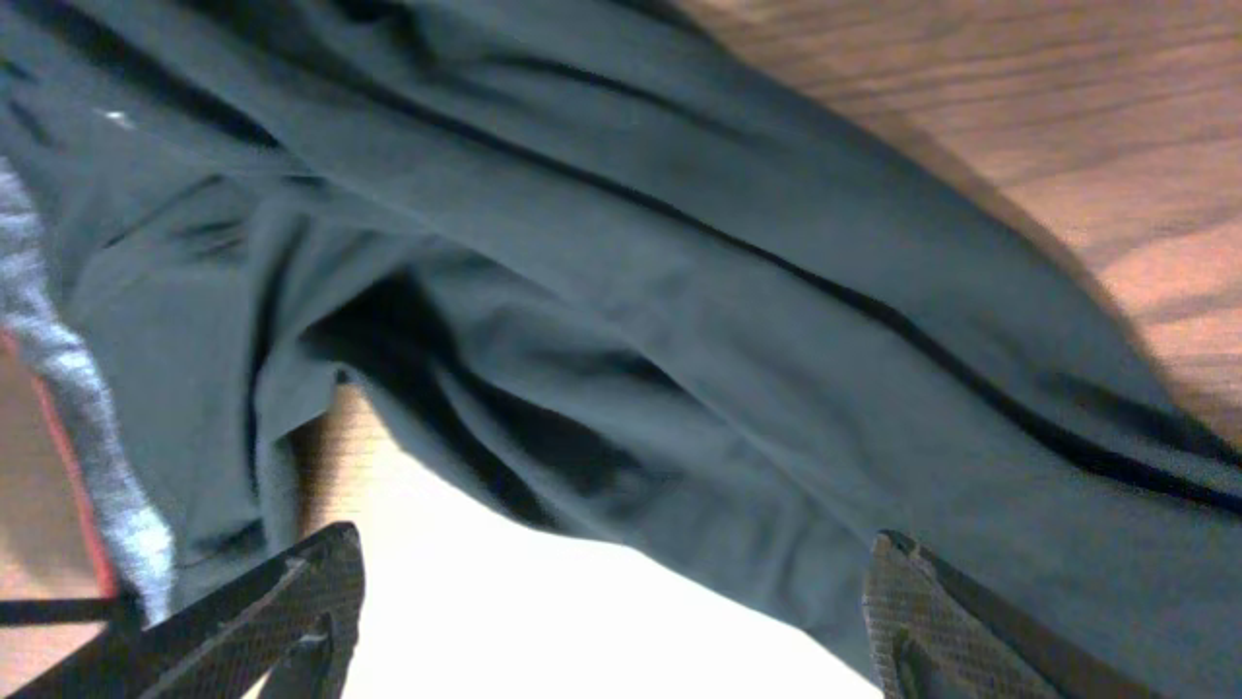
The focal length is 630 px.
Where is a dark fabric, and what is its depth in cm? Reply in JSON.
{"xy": [486, 204], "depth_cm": 21.5}
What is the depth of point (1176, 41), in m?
0.171
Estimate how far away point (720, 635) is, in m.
0.230
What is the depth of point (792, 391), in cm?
20.8
